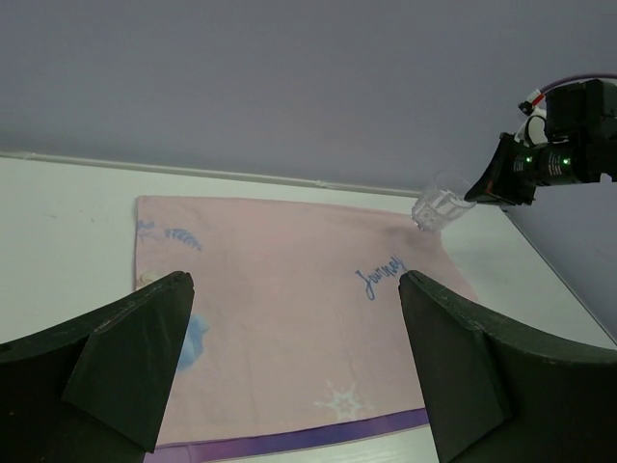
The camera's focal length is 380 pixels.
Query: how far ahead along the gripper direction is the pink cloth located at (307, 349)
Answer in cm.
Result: 12
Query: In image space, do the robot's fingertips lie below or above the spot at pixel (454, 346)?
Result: above
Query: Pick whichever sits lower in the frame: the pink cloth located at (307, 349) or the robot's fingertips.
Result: the pink cloth located at (307, 349)
